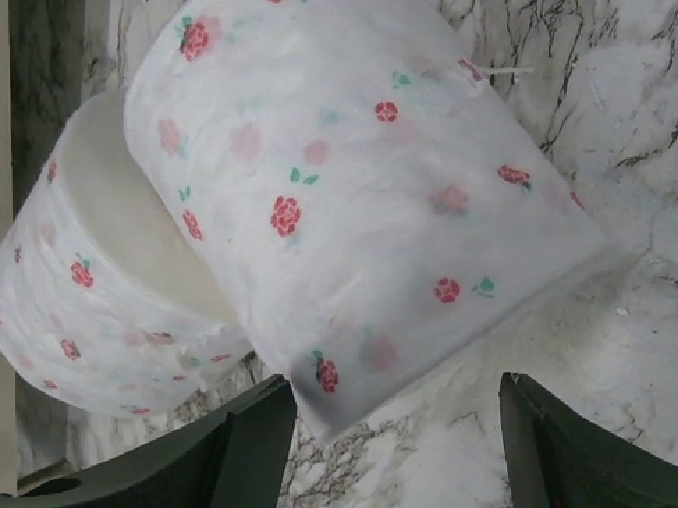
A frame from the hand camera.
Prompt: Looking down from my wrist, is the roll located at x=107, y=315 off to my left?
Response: Yes.

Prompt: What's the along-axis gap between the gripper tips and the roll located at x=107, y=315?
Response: 1.8 in.

